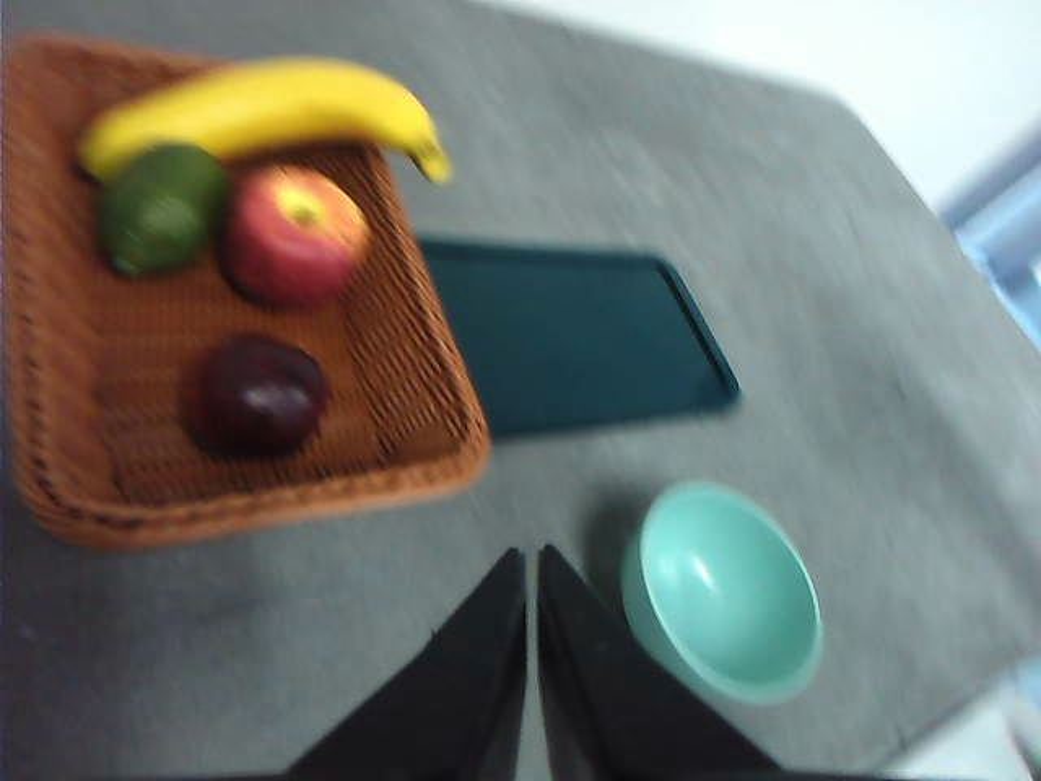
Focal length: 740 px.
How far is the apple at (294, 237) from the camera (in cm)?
39.1
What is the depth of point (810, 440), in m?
0.610
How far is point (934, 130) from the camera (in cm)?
121.8
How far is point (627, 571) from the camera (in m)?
0.408
